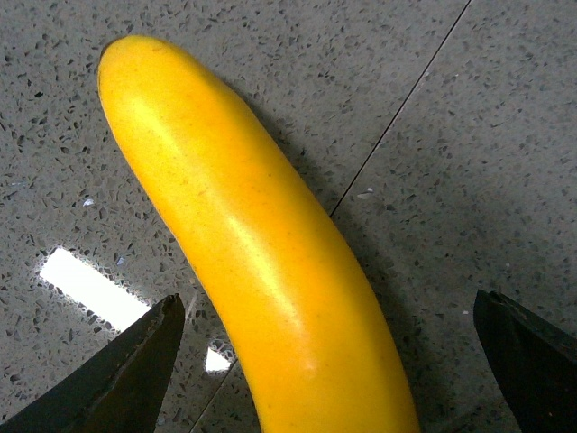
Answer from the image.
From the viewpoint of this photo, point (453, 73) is 5.3 inches away.
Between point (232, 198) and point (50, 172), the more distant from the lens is point (50, 172).
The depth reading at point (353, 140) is 5.1 inches.
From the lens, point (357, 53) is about 5.3 inches away.
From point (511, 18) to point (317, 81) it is 3.2 inches.
